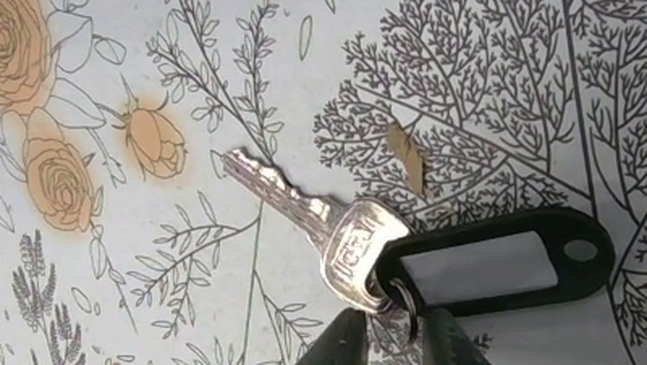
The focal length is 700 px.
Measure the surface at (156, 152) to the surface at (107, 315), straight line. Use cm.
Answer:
They're about 5.5 cm apart.
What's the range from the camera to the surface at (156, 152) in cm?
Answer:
The camera is 18.0 cm from the surface at (156, 152).
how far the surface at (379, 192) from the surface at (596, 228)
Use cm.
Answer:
About 4.6 cm.
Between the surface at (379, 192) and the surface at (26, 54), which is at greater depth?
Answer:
The surface at (26, 54), it's more distant.
